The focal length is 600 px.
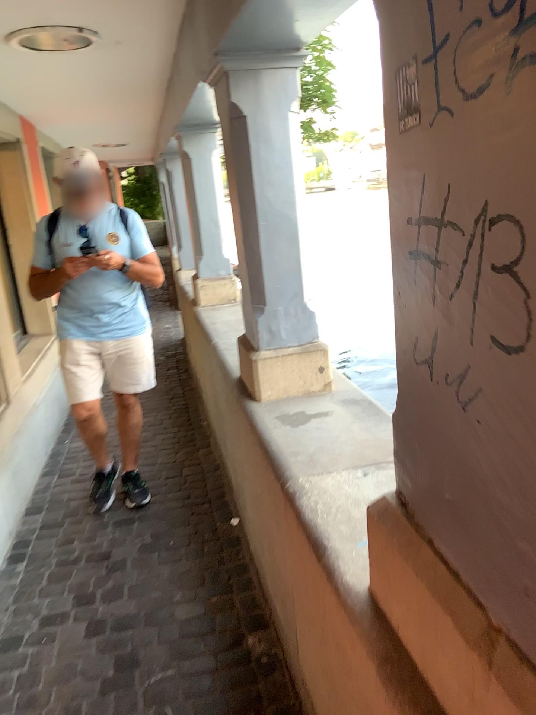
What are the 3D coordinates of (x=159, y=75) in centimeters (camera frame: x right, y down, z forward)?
(-60, -153, 326)

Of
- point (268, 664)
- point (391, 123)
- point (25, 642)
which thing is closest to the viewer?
point (391, 123)

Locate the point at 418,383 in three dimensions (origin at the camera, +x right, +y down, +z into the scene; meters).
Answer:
(0.21, 0.04, 0.84)

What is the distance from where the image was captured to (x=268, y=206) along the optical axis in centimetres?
196

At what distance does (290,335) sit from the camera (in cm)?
208

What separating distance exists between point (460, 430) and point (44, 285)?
228 centimetres

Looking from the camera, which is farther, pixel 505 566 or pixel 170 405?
pixel 170 405

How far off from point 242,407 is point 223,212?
1924mm

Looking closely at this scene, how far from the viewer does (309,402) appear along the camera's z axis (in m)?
2.05

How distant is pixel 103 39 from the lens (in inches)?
103

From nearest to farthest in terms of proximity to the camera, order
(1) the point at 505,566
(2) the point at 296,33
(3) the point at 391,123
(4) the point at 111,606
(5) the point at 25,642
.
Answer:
(1) the point at 505,566 < (3) the point at 391,123 < (2) the point at 296,33 < (5) the point at 25,642 < (4) the point at 111,606

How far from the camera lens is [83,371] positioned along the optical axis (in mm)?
2654

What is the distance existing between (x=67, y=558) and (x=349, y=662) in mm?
1735

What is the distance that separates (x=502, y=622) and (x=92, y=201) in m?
2.39

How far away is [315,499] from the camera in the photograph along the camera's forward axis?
1417 millimetres

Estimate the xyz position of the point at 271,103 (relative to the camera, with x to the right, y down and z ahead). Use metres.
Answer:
(0.01, -0.80, 1.89)

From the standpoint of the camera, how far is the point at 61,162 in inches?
98.3

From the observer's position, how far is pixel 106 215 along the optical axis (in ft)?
8.63

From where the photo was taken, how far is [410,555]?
0.89m

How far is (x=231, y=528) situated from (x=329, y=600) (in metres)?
1.47

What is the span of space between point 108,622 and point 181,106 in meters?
2.74

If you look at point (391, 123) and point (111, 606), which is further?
point (111, 606)

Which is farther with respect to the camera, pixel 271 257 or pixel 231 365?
pixel 231 365
